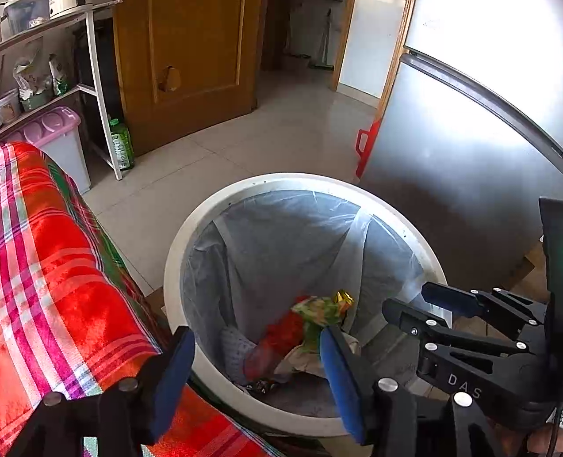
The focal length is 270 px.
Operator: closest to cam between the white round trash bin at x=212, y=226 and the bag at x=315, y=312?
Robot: the white round trash bin
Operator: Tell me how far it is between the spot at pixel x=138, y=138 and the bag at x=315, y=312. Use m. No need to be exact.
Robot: about 1.10 m
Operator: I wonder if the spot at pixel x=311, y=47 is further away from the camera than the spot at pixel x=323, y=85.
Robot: yes
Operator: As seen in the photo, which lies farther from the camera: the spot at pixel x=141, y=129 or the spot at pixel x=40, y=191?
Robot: the spot at pixel x=141, y=129
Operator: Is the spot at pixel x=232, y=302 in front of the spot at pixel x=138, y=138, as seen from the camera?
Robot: yes
